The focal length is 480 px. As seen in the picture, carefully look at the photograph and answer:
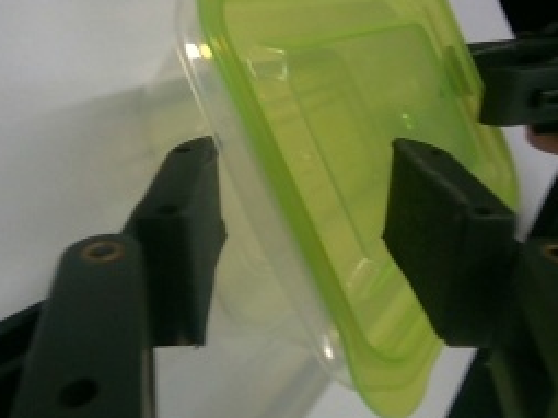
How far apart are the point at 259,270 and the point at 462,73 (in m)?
0.119

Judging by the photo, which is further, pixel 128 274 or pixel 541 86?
pixel 541 86

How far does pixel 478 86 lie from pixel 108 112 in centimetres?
14.7

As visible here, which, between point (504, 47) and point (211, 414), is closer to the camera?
point (211, 414)

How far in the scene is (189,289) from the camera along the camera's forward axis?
79 mm

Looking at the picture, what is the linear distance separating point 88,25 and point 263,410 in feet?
0.395

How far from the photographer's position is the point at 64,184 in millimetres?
113

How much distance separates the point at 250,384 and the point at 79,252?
0.084m

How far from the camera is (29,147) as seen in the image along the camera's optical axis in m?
0.108

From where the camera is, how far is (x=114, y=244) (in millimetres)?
74

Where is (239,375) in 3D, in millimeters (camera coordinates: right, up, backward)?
(-11, -47, -137)

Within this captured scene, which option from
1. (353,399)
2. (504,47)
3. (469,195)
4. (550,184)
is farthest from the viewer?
(550,184)

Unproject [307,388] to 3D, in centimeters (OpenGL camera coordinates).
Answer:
(0.9, -5.8, -15.5)

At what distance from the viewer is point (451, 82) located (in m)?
0.196

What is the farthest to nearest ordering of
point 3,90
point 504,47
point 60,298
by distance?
1. point 504,47
2. point 3,90
3. point 60,298

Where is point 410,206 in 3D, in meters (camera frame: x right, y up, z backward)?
(0.026, 0.001, -0.096)

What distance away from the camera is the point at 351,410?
16.8 centimetres

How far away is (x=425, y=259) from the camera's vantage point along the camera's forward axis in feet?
0.295

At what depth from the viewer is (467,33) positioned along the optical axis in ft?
1.220

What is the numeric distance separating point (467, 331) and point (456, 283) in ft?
0.034

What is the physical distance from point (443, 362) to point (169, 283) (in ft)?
0.586

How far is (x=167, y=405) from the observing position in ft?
0.388

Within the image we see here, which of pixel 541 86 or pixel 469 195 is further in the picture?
pixel 541 86
